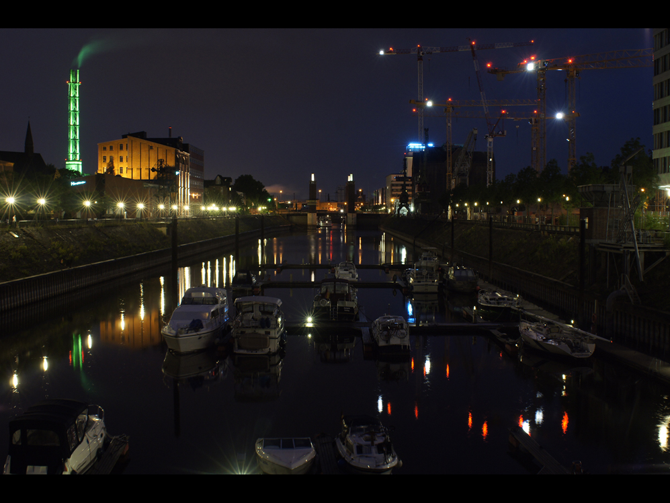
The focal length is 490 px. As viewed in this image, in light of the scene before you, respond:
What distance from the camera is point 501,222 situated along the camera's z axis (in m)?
74.5

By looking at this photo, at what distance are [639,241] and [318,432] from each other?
26723mm

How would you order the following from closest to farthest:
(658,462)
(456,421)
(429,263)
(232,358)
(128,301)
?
(658,462), (456,421), (232,358), (128,301), (429,263)

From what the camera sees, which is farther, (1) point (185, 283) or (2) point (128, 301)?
(1) point (185, 283)

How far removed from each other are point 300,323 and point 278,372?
350 inches

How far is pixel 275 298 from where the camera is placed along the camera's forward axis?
103ft

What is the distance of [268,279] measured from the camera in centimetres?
5744

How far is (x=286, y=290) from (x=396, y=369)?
28.3m

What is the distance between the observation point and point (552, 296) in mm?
40517

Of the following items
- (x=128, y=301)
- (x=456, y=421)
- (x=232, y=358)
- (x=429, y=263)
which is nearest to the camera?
(x=456, y=421)

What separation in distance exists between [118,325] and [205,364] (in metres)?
12.9

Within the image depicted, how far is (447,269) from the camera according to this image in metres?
56.1

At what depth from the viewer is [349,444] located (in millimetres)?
15249

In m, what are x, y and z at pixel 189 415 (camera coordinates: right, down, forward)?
(-6.13, 6.94, 20.61)

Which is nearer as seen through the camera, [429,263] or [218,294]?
[218,294]

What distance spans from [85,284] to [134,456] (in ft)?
119

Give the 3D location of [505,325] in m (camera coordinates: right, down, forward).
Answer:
(11.63, 5.03, 33.37)

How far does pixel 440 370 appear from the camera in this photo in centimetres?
2643

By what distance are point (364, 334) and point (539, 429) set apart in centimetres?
1376

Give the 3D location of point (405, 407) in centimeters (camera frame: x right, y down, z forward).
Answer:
(309, 681, 2137)

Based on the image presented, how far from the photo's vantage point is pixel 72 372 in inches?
1019

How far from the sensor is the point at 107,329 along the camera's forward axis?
3529 cm

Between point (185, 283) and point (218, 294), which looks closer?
point (218, 294)
